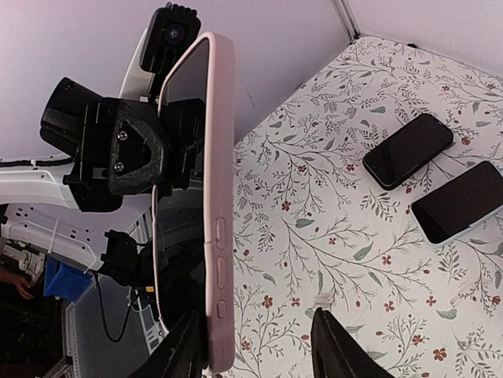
[INFO] lateral move to align with the black phone at x=395, y=159: right by 8.5 inches
[INFO] distance from fingertips to the pink phone case at x=218, y=133: 2.9 inches
[INFO] remaining stroke from the fingertips to the black phone at x=395, y=159: 11.3 inches
